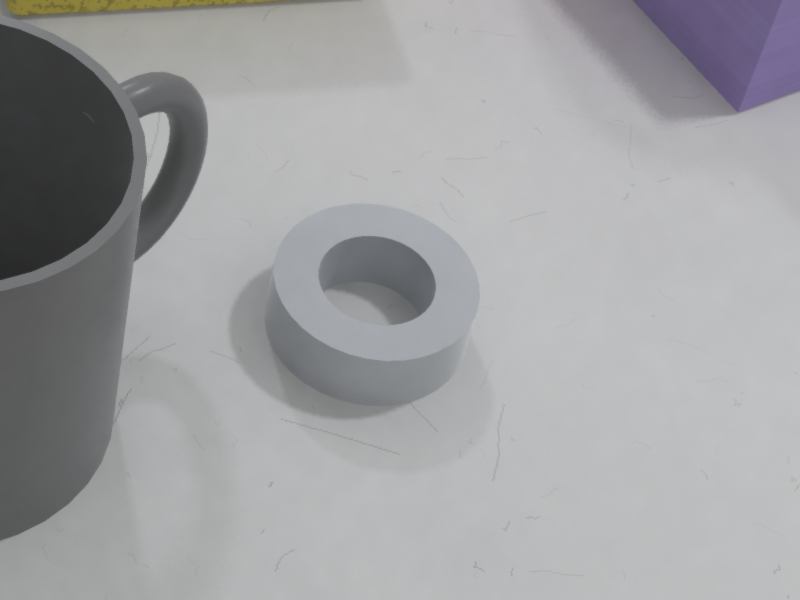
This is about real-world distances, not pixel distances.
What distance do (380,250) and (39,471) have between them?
0.126 m

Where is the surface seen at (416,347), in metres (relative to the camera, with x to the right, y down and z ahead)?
(0.004, 0.012, 0.598)

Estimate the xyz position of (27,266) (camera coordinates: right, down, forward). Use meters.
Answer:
(-0.098, -0.009, 0.601)

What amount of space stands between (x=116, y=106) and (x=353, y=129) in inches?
6.00

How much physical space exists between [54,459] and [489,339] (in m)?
0.138

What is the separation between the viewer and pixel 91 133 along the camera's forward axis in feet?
1.804

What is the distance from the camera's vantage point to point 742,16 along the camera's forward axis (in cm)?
69.2

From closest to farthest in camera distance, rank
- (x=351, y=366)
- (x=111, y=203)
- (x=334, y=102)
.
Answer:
(x=111, y=203) → (x=351, y=366) → (x=334, y=102)

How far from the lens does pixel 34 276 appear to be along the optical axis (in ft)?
1.614

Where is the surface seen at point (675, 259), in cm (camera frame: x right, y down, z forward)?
(8.0, -1.2, 66.3)

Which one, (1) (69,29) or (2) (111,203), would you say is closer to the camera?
(2) (111,203)

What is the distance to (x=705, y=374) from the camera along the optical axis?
63.6cm

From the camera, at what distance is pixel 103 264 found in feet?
1.666

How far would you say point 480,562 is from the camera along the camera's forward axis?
58.0 cm

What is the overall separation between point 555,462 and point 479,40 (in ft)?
0.538

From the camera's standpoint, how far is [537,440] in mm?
610

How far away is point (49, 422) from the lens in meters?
0.534

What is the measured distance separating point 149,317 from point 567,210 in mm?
132

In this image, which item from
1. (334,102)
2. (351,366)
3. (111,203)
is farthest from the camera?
(334,102)

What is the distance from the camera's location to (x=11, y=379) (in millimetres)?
513

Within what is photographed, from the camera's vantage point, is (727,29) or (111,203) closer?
(111,203)

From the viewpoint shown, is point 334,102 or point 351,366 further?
point 334,102

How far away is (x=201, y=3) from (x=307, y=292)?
5.23 inches
